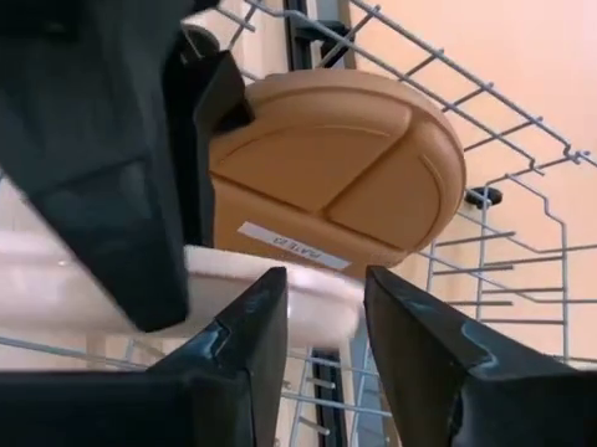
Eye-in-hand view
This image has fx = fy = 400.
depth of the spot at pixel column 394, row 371 8.6 centimeters
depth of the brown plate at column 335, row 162 18.7 centimeters
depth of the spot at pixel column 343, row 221 21.7 centimeters
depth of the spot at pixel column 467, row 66 58.9 centimeters
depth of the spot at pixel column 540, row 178 62.7 centimeters
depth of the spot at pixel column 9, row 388 3.4 centimeters
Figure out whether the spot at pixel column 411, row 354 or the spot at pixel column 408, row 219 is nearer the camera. The spot at pixel column 411, row 354
